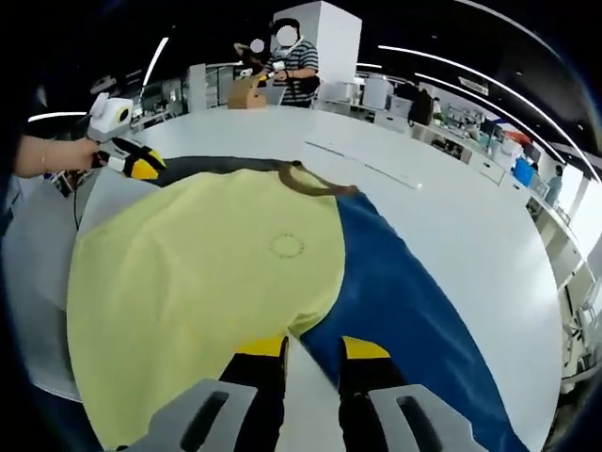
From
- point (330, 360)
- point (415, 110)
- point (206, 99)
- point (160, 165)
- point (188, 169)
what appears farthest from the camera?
point (206, 99)

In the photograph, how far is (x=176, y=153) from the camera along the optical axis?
16.51 inches

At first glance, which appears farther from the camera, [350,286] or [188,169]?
[188,169]

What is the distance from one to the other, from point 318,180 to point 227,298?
22.0 cm

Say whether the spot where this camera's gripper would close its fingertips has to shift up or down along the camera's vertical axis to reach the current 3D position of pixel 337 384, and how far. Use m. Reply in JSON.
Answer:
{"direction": "down", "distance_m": 0.040}

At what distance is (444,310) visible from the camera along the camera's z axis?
152 millimetres

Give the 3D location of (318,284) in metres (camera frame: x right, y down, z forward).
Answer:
(0.008, 0.033, 0.160)

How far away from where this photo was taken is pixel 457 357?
0.117 m

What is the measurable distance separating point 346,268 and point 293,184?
0.162m

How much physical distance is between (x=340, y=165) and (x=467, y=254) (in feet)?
0.901

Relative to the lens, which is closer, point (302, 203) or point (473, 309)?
point (473, 309)

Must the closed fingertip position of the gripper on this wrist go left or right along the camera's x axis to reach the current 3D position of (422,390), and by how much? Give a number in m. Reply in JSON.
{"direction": "right", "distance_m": 0.030}

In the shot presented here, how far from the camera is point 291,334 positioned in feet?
0.445

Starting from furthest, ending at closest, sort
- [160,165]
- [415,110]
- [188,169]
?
1. [415,110]
2. [188,169]
3. [160,165]

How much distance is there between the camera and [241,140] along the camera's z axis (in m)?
0.462

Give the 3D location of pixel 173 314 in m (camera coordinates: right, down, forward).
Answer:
(-0.111, 0.057, 0.129)

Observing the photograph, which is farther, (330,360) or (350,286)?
(350,286)

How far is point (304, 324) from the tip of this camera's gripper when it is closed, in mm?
19

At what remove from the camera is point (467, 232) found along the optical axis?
249 mm

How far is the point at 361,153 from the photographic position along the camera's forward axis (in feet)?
1.404

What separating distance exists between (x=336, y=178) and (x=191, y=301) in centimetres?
27.7

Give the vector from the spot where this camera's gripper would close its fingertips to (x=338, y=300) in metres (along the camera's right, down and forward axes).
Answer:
(0.012, -0.009, 0.028)

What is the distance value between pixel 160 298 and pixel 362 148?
0.520 m

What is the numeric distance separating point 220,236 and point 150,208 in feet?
0.458

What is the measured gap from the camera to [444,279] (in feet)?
0.594

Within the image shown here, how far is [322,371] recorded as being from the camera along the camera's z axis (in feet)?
0.386

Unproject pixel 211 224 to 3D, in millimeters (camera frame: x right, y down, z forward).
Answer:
(-111, -22, 207)
